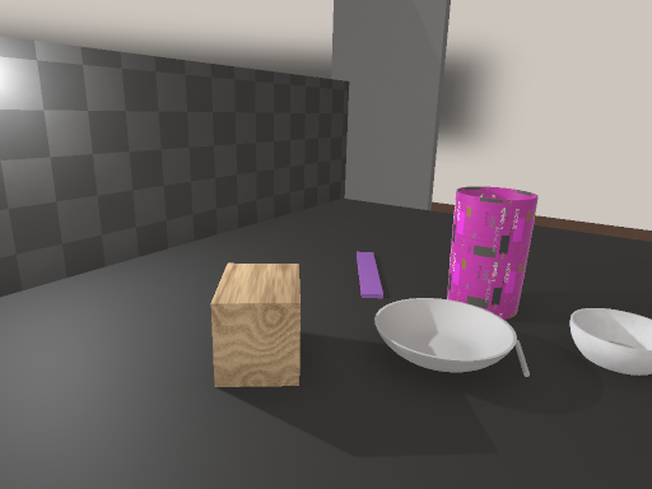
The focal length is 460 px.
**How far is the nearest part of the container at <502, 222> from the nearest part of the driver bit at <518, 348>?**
Roughly 6 centimeters.

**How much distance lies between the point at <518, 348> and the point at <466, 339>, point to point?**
Roughly 5 centimeters.

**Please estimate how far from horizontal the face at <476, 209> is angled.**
Roughly 90°.

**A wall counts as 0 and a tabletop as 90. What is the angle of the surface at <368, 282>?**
Roughly 90°.

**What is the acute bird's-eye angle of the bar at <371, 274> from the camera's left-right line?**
Roughly 89°.

